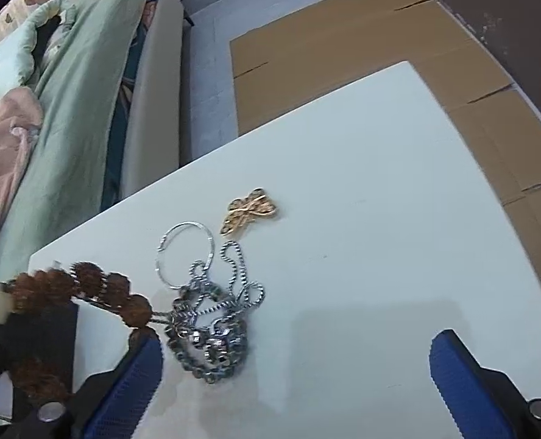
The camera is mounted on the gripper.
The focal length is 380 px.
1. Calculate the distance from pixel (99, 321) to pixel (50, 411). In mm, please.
Around 237 millimeters
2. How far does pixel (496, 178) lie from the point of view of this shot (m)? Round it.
Around 0.63 meters
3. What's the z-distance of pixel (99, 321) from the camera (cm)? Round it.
Around 28 centimeters
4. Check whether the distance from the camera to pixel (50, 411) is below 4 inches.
Yes
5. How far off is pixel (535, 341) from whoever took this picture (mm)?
Around 142 millimeters
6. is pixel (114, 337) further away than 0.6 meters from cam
No
